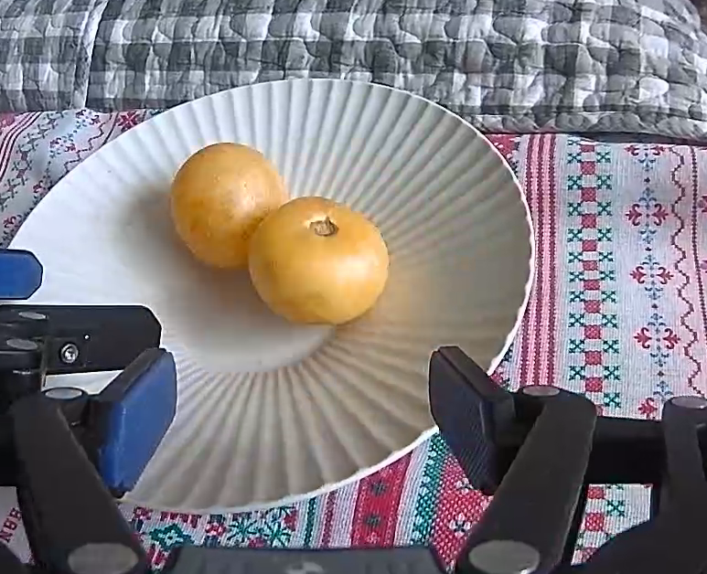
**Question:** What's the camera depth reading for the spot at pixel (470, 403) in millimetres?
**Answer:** Measured from the camera, the spot at pixel (470, 403) is 110 millimeters away.

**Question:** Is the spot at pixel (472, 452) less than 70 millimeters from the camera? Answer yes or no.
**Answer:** no

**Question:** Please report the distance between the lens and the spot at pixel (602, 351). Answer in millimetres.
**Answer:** In camera coordinates, the spot at pixel (602, 351) has a depth of 239 millimeters.

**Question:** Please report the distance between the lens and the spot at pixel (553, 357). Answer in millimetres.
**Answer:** The spot at pixel (553, 357) is at a depth of 241 millimeters.

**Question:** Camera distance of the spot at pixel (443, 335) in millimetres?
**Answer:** The image puts the spot at pixel (443, 335) at a depth of 227 millimeters.

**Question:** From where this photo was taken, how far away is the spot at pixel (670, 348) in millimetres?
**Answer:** The image puts the spot at pixel (670, 348) at a depth of 233 millimeters.

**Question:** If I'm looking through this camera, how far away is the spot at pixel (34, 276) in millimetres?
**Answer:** The spot at pixel (34, 276) sits 221 millimeters from the camera.

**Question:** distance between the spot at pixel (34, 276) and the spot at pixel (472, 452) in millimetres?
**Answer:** Going straight from the spot at pixel (34, 276) to the spot at pixel (472, 452) covers 175 millimeters.

